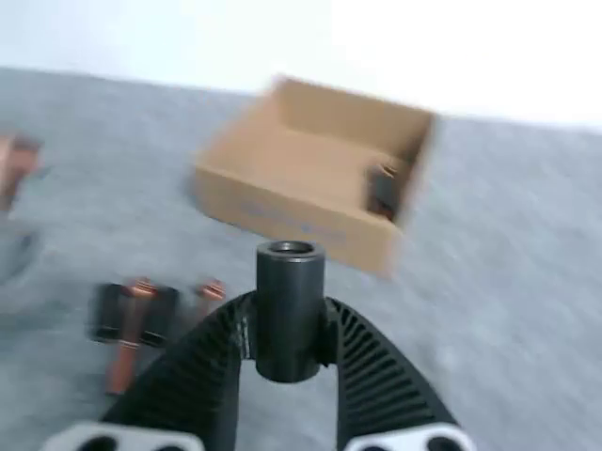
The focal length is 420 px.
- Tell me if the upright black sleeve at (289, 301) is farther away than pixel (437, 15).
1) Yes
2) No
- 2
- Can you measure the loose bolt at (208, 293) to the upright black sleeve at (289, 301)?
1) 10.6 cm
2) 18.0 cm
- 2
- From where the camera stands, is pixel (428, 111) or the loose bolt at (208, 293) closer?
1) pixel (428, 111)
2) the loose bolt at (208, 293)
- 2
- From this vantage point, how far off is pixel (88, 111)?
1) 26.6 cm
2) 119.0 cm
3) 72.2 cm
4) 43.8 cm
- 4
- I'd like the distance from the camera to pixel (197, 171).
1) 30.9 cm
2) 64.9 cm
- 1
- depth from camera for pixel (242, 254)
1) 31.1 cm
2) 138.2 cm
3) 65.5 cm
- 1
- How far from pixel (464, 273) is pixel (242, 254)?
1) 4.5 cm
2) 8.5 cm
3) 2.4 cm
4) 16.0 cm
- 4
